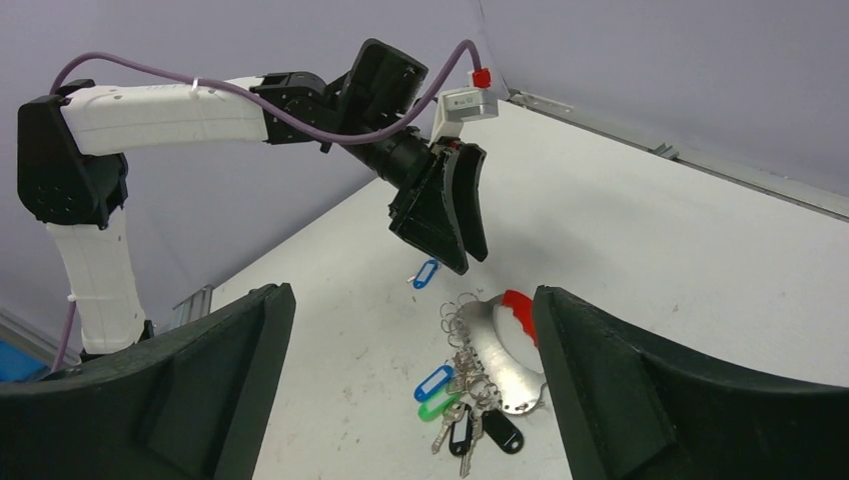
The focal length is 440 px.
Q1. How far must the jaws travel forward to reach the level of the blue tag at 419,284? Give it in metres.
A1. Something like 0.244 m.

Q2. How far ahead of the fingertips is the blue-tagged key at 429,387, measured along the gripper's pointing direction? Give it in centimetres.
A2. About 9.0 cm along the axis.

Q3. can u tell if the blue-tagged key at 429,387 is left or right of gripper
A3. Looks like right.

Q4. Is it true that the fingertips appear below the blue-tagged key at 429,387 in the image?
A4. No.

